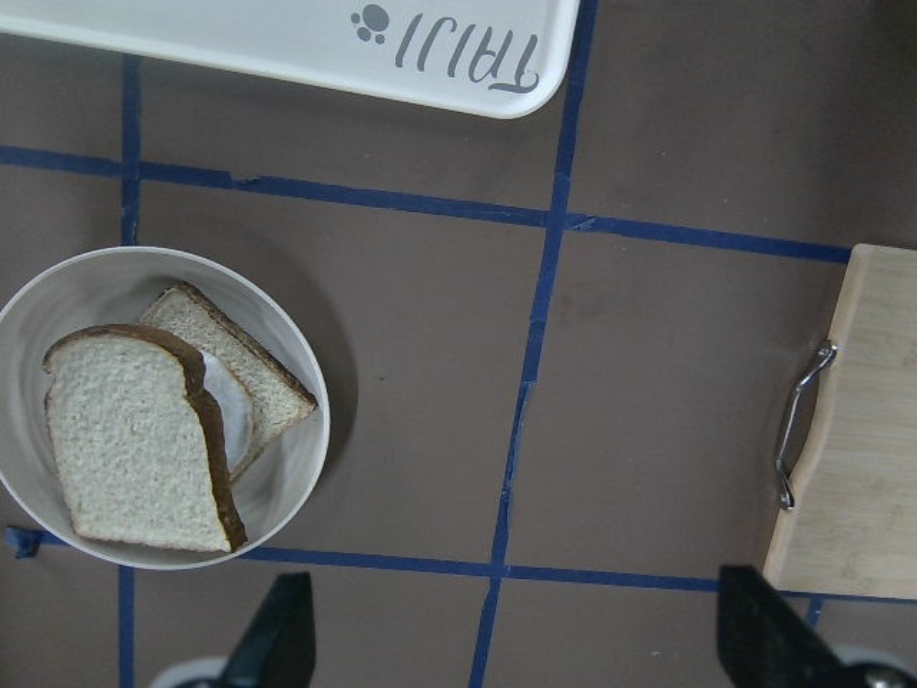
Query: Side offset from my fingertips to the plate at column 106, row 285, in m? No need to be exact. Answer in a sentence.
Result: To be in line with the plate at column 106, row 285, the fingertips should slide 0.22 m to the left.
Query: Measured only along the gripper's pointing direction, how far away from the fingertips is the plate at column 106, row 285, in m? No need to be exact. Answer in a sentence.
Result: Moving straight along its axis, the tool tip reaches the level of the plate at column 106, row 285 after 0.23 m.
Query: Does the bread at column 135, row 422 lie left or right of the jaws? Answer in a sentence.
Result: The bread at column 135, row 422 is positioned to the gripper's left.
Query: Can you tell how far the bread at column 135, row 422 is from the camera, in m? No need to be exact. Answer in a sentence.
Result: The camera sees the bread at column 135, row 422 at a depth of 0.36 m.
